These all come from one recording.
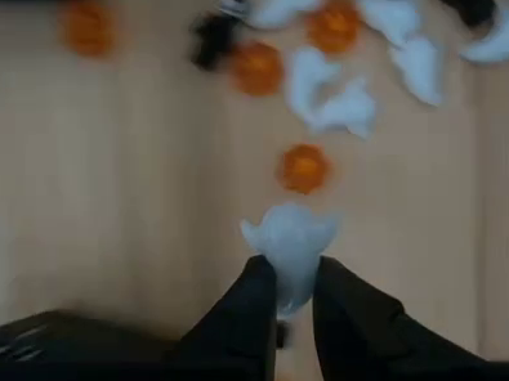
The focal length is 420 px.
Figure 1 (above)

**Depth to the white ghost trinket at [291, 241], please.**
I'd say 10.1 centimetres.

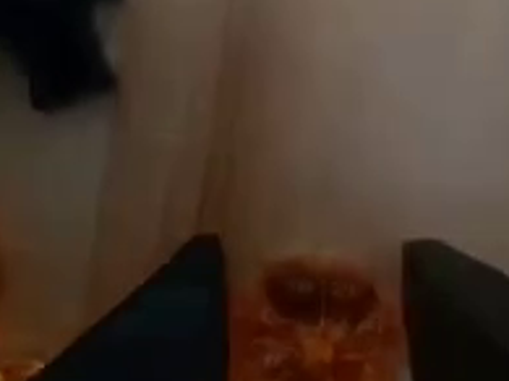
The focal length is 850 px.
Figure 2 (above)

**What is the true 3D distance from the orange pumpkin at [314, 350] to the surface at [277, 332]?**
roughly 0.5 centimetres

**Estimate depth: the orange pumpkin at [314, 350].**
Depth: 11.3 centimetres.

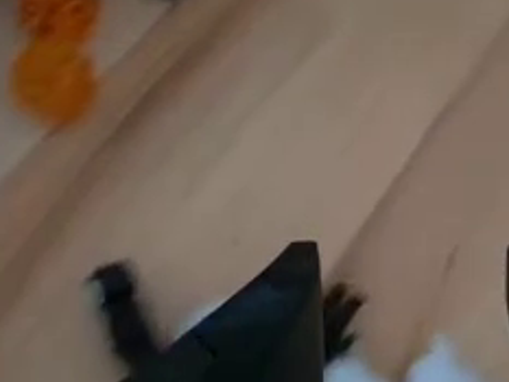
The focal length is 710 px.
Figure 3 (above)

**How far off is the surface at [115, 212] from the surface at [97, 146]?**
Approximately 2.1 centimetres.

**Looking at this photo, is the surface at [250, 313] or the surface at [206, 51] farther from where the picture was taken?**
Farther: the surface at [206, 51]

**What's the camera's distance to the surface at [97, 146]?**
Looks like 22.0 centimetres.

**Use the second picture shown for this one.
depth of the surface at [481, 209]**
Its depth is about 11.5 centimetres.

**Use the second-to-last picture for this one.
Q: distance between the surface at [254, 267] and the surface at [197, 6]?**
Close to 3.6 centimetres.

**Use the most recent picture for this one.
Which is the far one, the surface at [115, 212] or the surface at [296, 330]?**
The surface at [115, 212] is the farther one.

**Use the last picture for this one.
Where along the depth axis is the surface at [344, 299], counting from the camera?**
21.7 centimetres, roughly.

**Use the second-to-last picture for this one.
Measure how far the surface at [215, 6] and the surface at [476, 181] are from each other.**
I'd say 4.2 centimetres.

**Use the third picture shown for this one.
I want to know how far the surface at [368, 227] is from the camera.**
Roughly 22.7 centimetres.

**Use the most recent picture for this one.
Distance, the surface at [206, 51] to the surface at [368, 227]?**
approx 7.8 centimetres

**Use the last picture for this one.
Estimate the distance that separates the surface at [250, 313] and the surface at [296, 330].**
My estimate is 0.6 centimetres.

